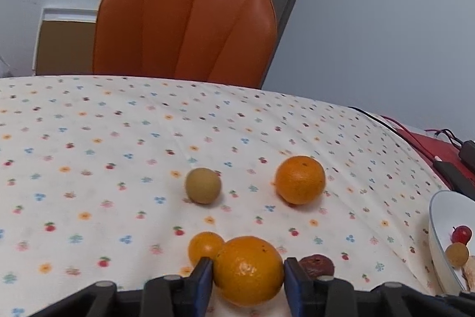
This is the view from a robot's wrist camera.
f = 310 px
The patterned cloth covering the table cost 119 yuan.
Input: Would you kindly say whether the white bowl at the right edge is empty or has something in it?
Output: It has something in it.
Input: I'm about to grab the tan round fruit at <202, 185>. How wide is it in cm?
Output: approx. 2.8 centimeters
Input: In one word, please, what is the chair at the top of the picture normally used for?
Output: Sitting
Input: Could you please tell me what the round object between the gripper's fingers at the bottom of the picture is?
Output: It is an orange.
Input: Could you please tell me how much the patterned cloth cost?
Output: 119 yuan
